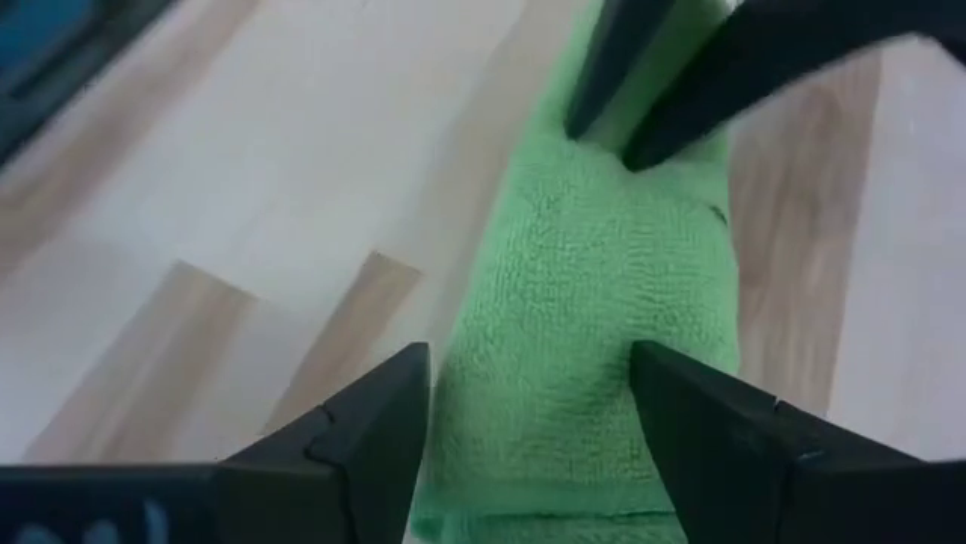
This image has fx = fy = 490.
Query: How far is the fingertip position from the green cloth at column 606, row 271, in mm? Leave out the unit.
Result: 30
